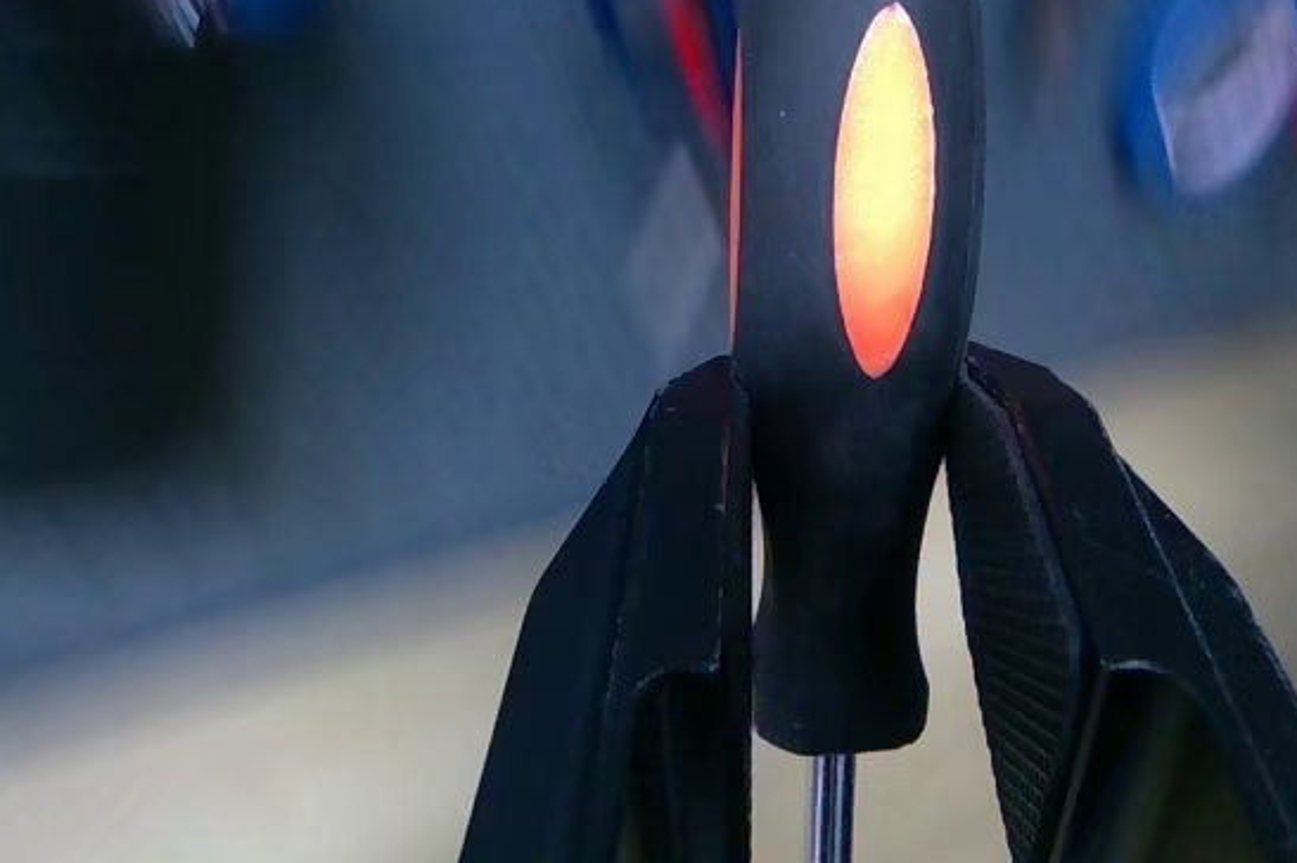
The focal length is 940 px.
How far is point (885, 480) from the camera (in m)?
0.092
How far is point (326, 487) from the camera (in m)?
0.337
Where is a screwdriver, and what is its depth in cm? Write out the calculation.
Position in the image: (861, 91)
Endpoints: (733, 355), (961, 365)
Apparent size = sqrt((961 - 733)^2 + (365 - 355)^2) = 228 px
True size ≈ 2.2 cm
Distance = focal length * true size / apparent size = 940 * 2.2 / 228 = 9.1 cm
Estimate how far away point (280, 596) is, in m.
0.357
